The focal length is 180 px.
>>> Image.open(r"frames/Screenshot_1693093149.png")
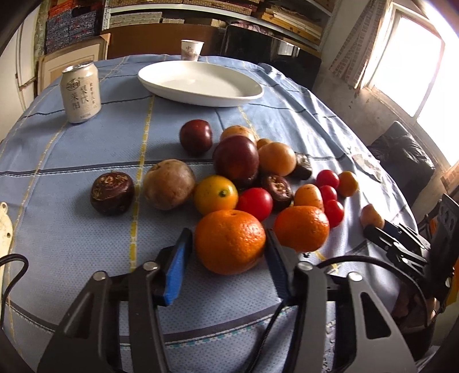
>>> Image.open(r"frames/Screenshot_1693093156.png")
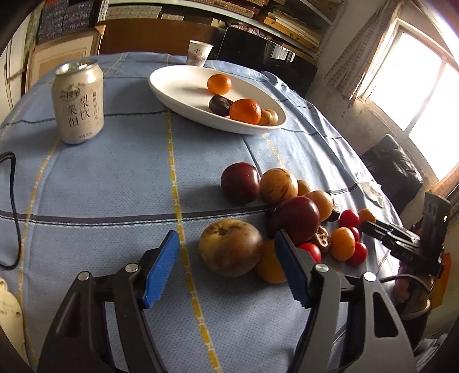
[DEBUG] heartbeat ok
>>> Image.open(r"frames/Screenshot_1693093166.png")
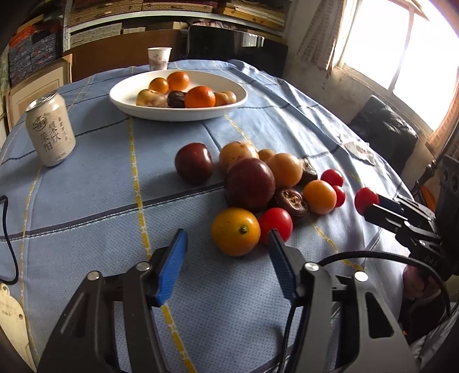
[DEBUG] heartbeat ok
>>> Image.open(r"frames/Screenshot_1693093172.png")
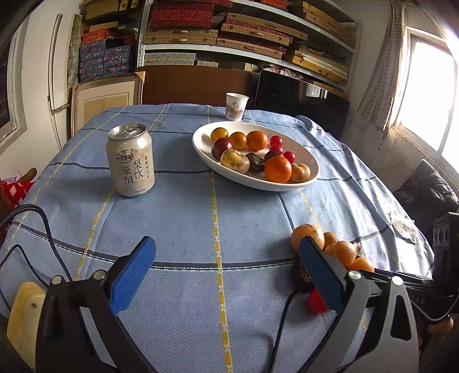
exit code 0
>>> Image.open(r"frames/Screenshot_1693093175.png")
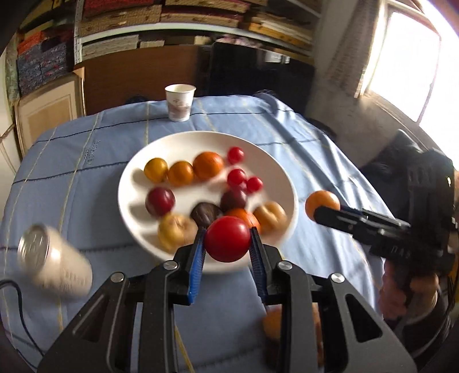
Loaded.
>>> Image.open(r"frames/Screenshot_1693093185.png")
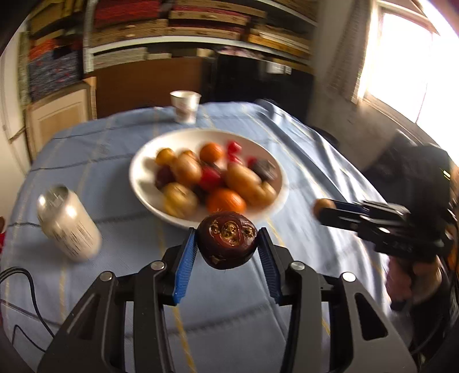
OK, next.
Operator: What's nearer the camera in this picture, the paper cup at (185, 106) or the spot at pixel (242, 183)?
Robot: Going with the spot at pixel (242, 183).
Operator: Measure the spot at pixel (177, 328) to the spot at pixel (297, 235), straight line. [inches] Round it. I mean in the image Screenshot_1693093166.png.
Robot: 5 inches
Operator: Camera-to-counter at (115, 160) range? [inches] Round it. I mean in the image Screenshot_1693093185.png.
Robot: It's 12 inches away.
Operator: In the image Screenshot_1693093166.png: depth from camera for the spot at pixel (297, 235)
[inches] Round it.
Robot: Somewhere near 6 inches.
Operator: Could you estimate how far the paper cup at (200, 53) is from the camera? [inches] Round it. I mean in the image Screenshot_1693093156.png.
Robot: The camera is 15 inches from the paper cup at (200, 53).
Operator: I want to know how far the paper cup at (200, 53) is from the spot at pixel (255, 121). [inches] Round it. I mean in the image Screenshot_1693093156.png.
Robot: It comes to 14 inches.
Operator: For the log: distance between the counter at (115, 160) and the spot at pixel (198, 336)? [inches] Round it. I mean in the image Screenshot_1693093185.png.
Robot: 14 inches or so.
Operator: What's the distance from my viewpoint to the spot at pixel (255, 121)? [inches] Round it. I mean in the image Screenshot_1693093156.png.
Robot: It's roughly 9 inches from the lens.
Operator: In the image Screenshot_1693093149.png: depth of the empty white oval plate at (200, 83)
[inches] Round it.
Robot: Maybe 13 inches.
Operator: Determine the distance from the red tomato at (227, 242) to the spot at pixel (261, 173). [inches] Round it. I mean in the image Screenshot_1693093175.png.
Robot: approx 9 inches
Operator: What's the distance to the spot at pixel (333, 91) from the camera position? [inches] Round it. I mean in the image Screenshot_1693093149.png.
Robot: I'd estimate 50 inches.
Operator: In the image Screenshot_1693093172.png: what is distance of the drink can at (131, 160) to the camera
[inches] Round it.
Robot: Depth: 8 inches.
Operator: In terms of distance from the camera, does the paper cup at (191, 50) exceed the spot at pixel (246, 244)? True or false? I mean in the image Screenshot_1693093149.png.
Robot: true
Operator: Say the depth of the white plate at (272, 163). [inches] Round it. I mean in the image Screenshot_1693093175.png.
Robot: 12 inches, roughly.
